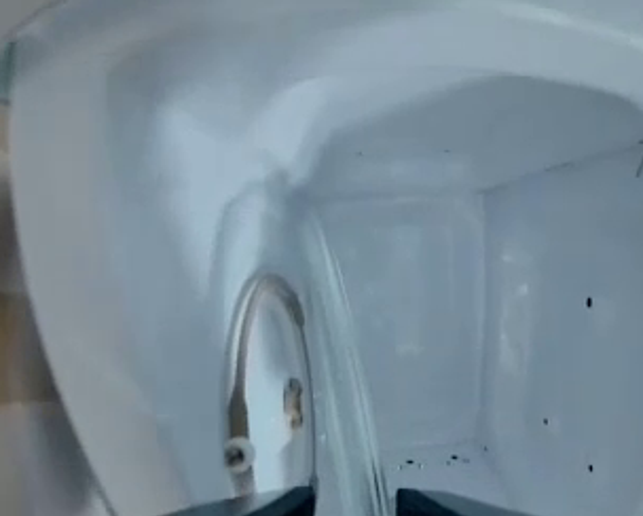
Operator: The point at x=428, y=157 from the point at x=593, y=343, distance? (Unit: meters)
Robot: Straight line: 0.171 m.
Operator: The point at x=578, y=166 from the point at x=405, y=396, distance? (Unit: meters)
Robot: Straight line: 0.264 m.
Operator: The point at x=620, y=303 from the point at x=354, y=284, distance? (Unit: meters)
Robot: Straight line: 0.227 m.
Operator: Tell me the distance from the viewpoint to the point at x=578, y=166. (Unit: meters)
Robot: Its depth is about 0.153 m.
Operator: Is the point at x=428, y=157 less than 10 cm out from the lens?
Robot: No.
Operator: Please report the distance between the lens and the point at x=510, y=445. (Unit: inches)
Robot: Maybe 9.3 in.
